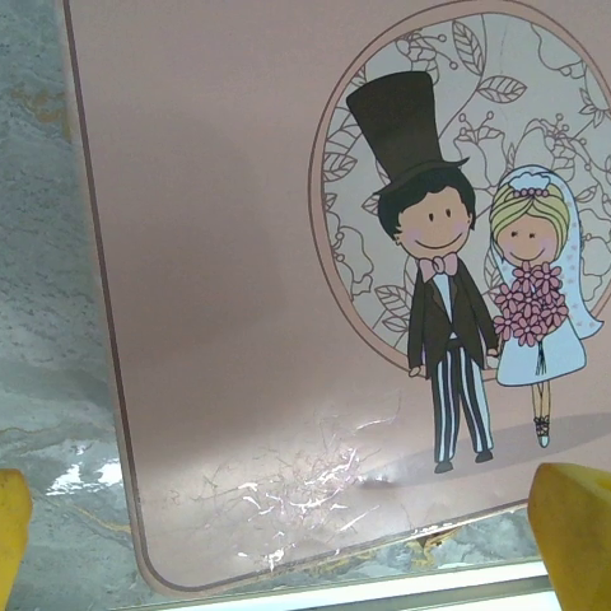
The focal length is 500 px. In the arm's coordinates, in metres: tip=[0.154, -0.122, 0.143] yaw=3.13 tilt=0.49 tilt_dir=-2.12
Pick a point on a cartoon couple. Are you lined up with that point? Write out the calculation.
Cartoon couple: at (425, 209)
Where the gripper would land: (231, 428)
Gap right in the image ≈ 0.058 m
Gap up in the image ≈ 0.062 m
Image right, in the arm's axes = (cos(yaw), sin(yaw)) = (cos(3.13), sin(3.13)) = (-1.000, 0.012)
Image up, in the arm's axes = (-sin(yaw), cos(yaw)) = (-0.012, -1.000)
Move = gap right · image right + gap up · image up = 0.058 · (-1.000, 0.012) + 0.062 · (-0.012, -1.000) = (-0.059, -0.061) m
Target = tip + move = (0.154, -0.122) + (-0.059, -0.061) = (0.095, -0.183) m
Length of the move = √((-0.059)² + (-0.061)²) = 0.085 m
Lined up (within 0.02 m)? 0.085 ≥ 0.02, so no
